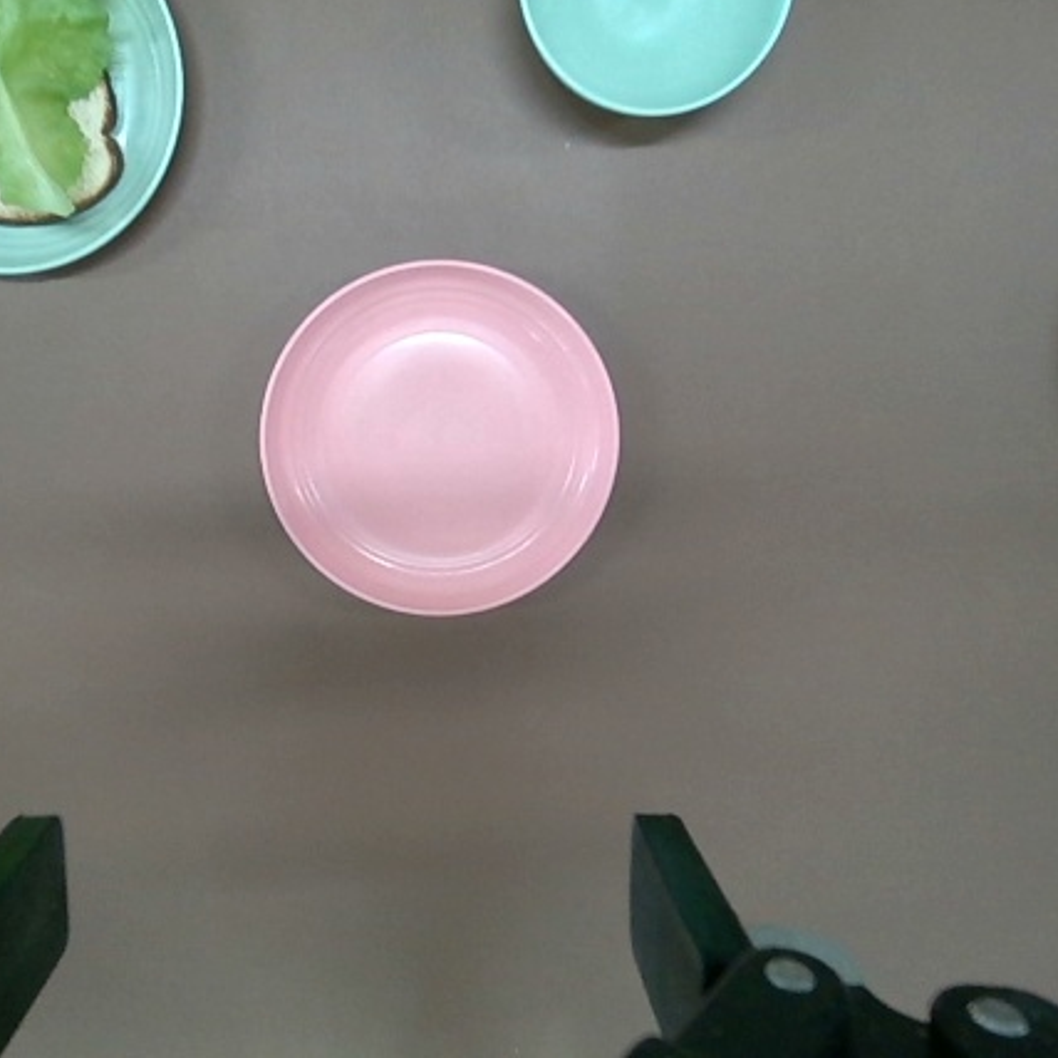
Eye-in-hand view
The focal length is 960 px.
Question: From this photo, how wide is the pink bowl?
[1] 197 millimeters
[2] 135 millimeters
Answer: [1] 197 millimeters

